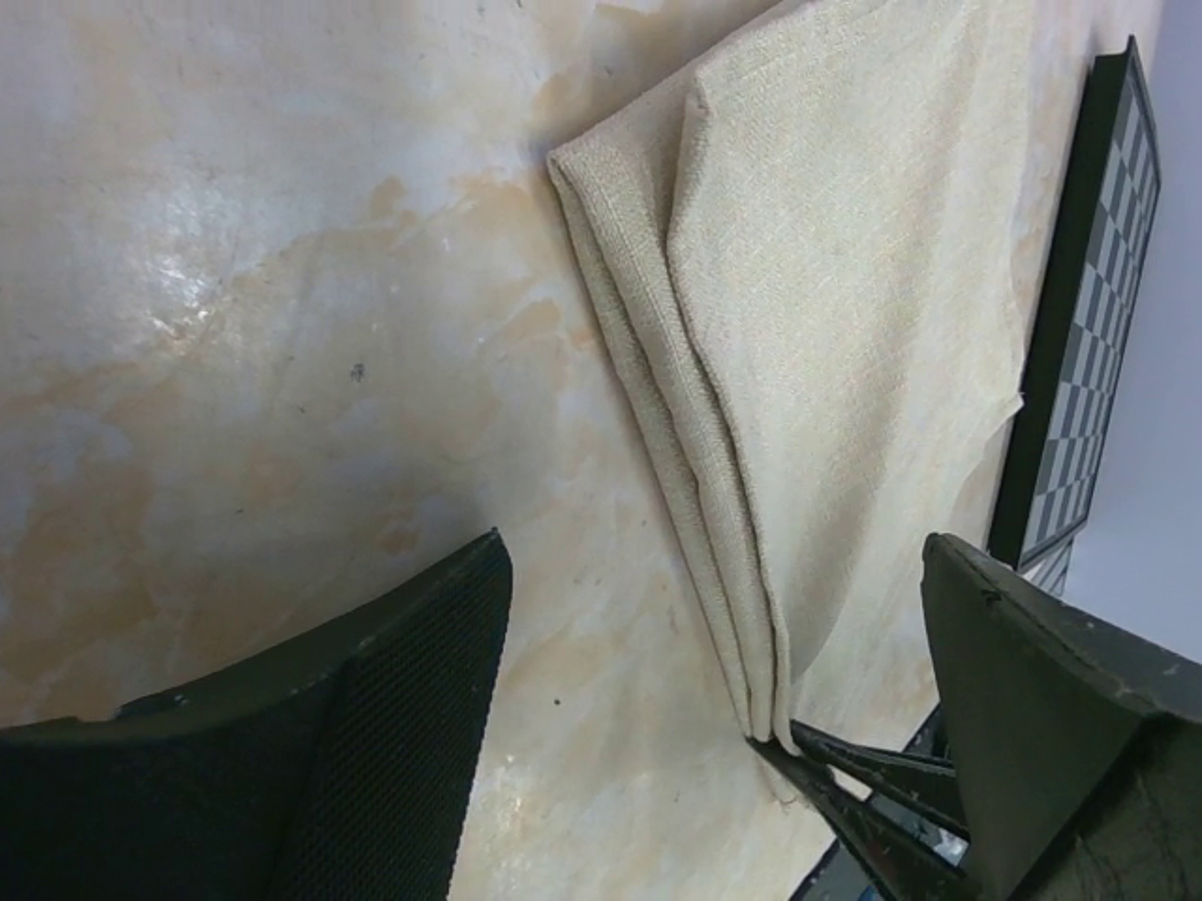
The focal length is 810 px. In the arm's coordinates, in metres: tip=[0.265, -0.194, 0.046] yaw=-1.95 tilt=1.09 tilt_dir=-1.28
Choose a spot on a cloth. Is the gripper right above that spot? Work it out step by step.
Cloth: at (785, 196)
Where the gripper would land: (570, 516)
Offset right in the image ≈ 0.072 m
Offset up in the image ≈ 0.064 m
Image right, in the arm's axes = (cos(yaw), sin(yaw)) = (cos(-1.95), sin(-1.95)) = (-0.370, -0.929)
Image up, in the arm's axes = (-sin(yaw), cos(yaw)) = (0.929, -0.370)
Move = offset right × image right + offset up × image up = 0.072 × (-0.370, -0.929) + 0.064 × (0.929, -0.370) = (0.033, -0.091) m
Target = tip + move = (0.265, -0.194) + (0.033, -0.091) = (0.298, -0.285) m
Length of the move = √(0.033² + (-0.091)²) = 0.097 m
Lined up (within 0.02 m)? 0.097 ≥ 0.02, so no
